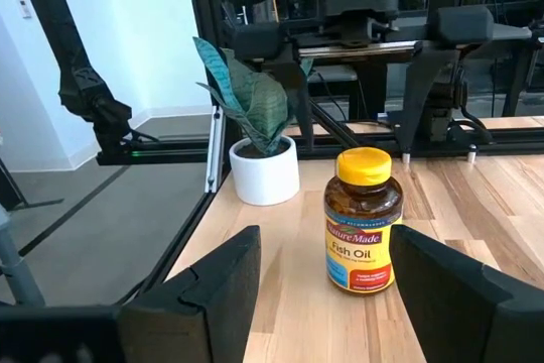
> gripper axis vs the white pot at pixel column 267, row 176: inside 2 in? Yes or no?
no
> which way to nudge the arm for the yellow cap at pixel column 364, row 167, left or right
right
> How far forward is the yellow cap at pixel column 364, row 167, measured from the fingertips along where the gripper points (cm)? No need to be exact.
15 cm
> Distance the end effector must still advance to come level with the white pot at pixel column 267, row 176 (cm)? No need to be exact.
33 cm
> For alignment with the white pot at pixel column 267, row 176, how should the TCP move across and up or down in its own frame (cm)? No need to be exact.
5 cm to the left, 9 cm down
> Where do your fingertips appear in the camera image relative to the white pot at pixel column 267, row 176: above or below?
below
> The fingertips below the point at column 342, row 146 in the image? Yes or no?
yes
